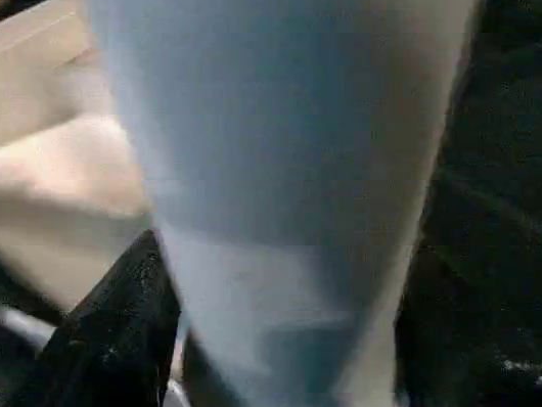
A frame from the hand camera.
> Compute the depth of the upright leg at (x=276, y=172) in camera coordinates. I need it in inches. Roughly is fine.
2 inches
> How far does the camera sit from point (x=42, y=220) (inches)? Roughly is fine.
8 inches
> Has point (x=350, y=358) got more than 1.9 inches of space between it and the camera?
yes
